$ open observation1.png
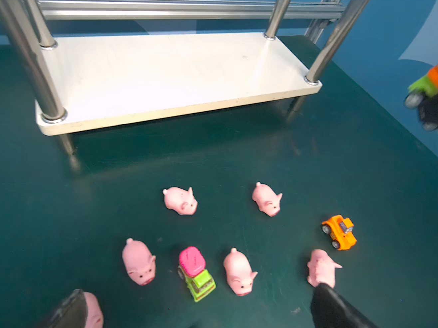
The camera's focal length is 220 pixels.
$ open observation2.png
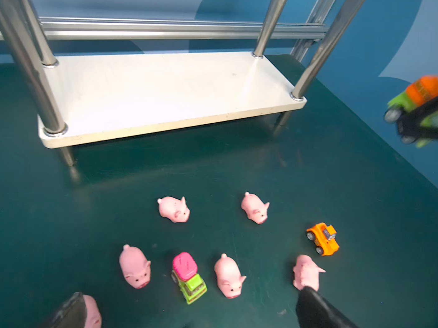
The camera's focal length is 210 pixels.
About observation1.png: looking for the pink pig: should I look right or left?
left
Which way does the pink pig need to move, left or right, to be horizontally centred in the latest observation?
right
